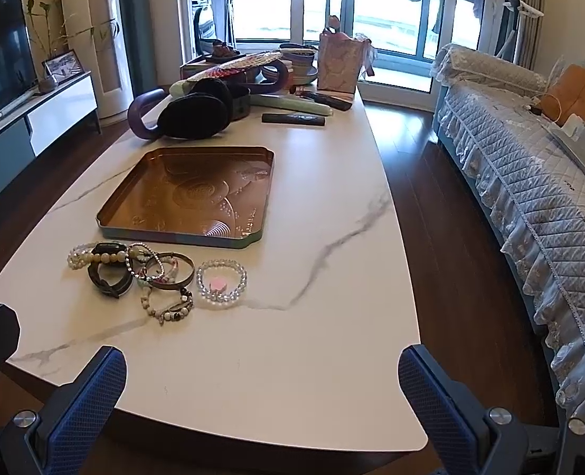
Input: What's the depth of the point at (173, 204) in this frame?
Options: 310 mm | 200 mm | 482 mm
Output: 482 mm
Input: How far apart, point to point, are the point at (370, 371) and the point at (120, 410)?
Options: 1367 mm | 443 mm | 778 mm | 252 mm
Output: 252 mm
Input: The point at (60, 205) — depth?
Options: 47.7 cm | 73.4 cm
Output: 47.7 cm
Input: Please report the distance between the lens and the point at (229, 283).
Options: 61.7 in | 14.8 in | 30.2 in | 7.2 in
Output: 14.8 in
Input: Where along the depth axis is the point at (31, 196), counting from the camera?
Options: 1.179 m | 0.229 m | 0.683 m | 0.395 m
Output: 1.179 m
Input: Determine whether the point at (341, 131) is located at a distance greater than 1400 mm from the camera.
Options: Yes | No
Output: No
